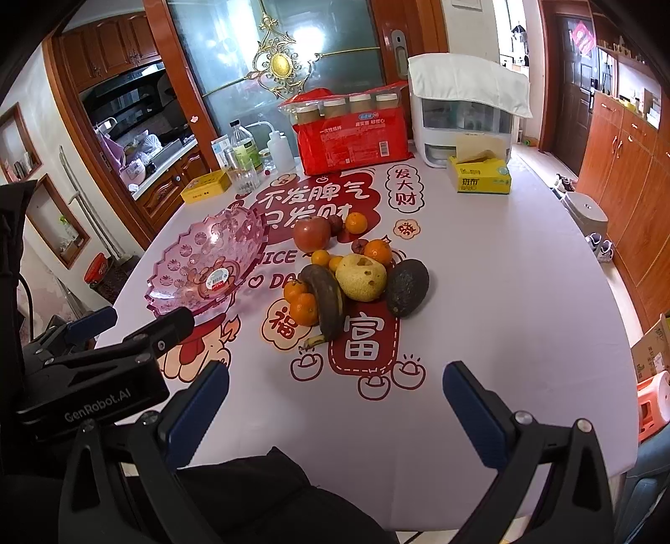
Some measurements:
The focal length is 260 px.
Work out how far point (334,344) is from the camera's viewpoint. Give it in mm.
~338 millimetres
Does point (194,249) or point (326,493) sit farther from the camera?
Point (194,249)
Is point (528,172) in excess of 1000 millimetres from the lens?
Nope
